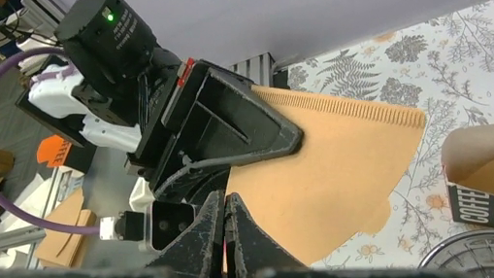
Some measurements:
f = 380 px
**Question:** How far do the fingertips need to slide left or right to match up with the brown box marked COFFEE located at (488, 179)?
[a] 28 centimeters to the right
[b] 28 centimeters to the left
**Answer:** a

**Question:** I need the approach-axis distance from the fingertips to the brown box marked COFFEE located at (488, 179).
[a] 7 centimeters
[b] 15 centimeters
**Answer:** b

